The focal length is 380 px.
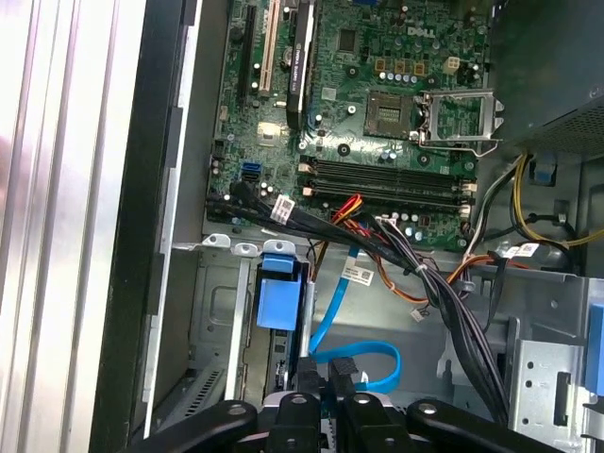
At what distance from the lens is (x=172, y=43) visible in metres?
0.190

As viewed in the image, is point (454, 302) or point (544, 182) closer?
point (454, 302)

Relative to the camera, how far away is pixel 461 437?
9.9cm

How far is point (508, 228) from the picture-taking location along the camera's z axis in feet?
1.168

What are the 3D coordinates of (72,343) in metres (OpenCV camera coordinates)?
(-0.221, 0.110, 0.361)

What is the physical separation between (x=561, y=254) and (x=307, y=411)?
337 mm

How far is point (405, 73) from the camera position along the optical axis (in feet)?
1.159

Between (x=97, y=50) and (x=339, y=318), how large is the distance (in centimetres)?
35.5

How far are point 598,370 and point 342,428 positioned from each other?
163 mm

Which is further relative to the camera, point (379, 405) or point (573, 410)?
point (573, 410)

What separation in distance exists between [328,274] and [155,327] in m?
0.195

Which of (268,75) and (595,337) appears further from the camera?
(268,75)

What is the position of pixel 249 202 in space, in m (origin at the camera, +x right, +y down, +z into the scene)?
(-0.039, -0.022, 0.291)

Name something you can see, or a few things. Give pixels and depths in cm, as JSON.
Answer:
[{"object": "disk", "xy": [280, 304], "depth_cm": 20.5}]

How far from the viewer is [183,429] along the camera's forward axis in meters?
0.096

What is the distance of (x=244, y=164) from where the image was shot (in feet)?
1.131

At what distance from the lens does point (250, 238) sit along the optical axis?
1.160ft

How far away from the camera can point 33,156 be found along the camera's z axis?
36.5cm
